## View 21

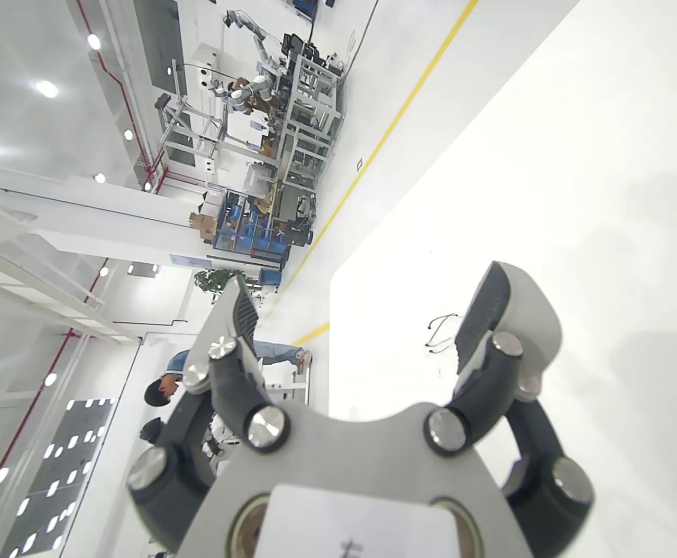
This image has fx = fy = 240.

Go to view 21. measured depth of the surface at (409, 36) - 215cm
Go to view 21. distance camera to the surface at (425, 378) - 40cm
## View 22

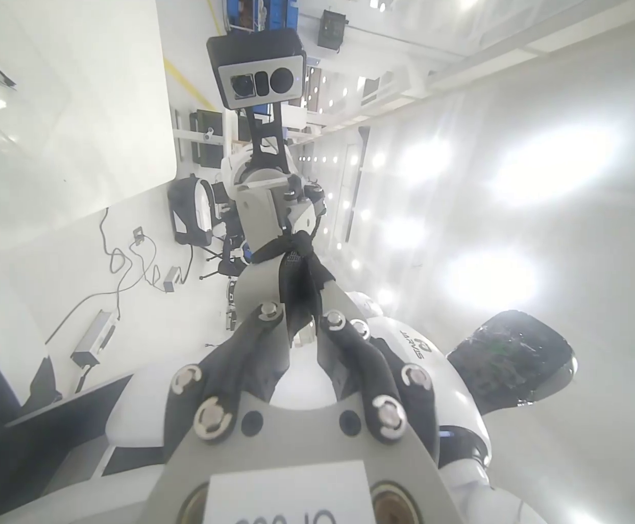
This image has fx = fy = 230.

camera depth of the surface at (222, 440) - 5cm
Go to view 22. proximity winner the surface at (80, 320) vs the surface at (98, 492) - the surface at (98, 492)
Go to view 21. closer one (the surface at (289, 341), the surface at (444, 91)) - the surface at (444, 91)
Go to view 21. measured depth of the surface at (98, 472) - 451cm
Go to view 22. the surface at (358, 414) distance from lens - 6cm
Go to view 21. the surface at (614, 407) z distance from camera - 20cm
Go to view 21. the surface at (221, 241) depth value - 509cm
